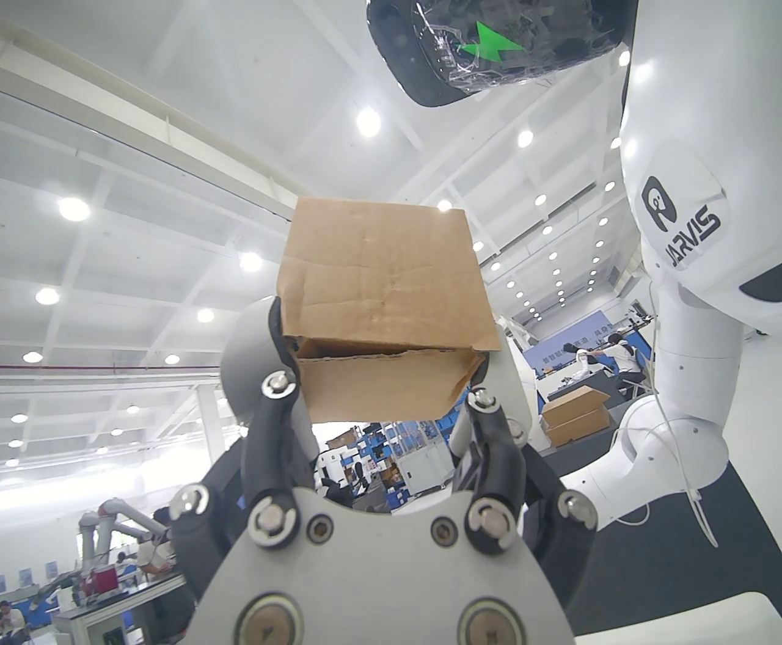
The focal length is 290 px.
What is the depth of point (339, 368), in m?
0.110
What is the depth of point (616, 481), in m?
0.402
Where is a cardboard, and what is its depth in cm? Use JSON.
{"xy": [387, 312], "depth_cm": 10.6}
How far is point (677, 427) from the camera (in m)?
0.347
